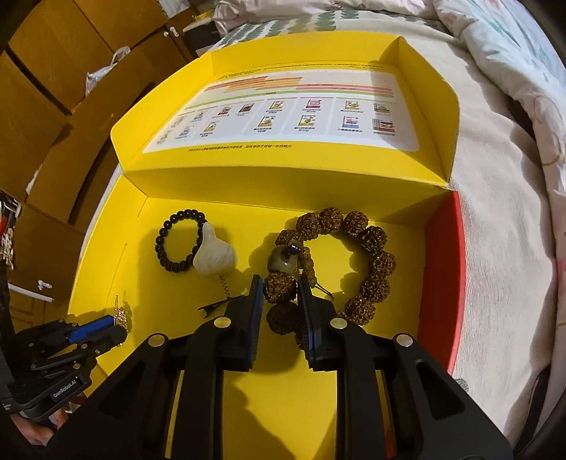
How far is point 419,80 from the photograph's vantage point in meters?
0.140

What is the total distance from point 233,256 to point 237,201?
6.2cm

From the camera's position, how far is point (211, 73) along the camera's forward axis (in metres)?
0.313

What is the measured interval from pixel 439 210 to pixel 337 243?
0.082 m

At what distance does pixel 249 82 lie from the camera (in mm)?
253

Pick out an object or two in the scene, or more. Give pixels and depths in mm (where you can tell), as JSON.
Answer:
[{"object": "red outer wall", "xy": [442, 265], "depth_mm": 107}, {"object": "grey stone bead", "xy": [283, 260], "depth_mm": 134}, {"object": "brown knobbly bead bracelet", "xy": [371, 247]}]

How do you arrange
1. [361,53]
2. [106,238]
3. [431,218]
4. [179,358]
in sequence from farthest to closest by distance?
[361,53], [106,238], [431,218], [179,358]

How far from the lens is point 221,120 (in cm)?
20.1

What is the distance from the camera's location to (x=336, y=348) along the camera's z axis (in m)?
0.069

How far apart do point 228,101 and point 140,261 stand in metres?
0.214

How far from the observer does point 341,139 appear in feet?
0.475

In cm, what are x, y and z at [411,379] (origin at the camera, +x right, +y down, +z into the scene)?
(4.0, 4.6, 4.5)

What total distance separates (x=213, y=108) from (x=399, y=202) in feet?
0.731

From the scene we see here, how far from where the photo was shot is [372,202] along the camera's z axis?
0.473ft

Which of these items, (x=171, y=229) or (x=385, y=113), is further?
(x=171, y=229)

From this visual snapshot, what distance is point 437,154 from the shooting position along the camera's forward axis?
0.119 metres

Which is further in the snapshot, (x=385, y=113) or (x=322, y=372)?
(x=385, y=113)

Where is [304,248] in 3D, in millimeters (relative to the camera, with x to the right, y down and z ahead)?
(17, 15, 153)
